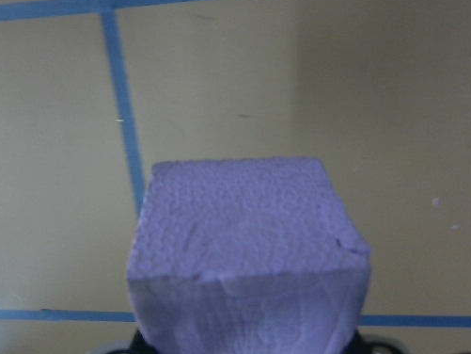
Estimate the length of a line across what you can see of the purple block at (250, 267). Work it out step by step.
True size ≈ 5.7 cm
Opposite edges: (128, 267), (368, 267)
Size in pixels = 368 - 128 = 240 px
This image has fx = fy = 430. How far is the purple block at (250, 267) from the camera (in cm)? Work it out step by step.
Depth = focal length * true size / size in pixels = 430 * 5.7 / 240 = 10.2 cm
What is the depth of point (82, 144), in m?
0.298
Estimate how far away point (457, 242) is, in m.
0.289
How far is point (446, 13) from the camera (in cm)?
24.0
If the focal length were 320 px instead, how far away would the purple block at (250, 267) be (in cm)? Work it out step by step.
Depth = focal length * true size / size in pixels = 320 * 5.7 / 240 = 7.6 cm
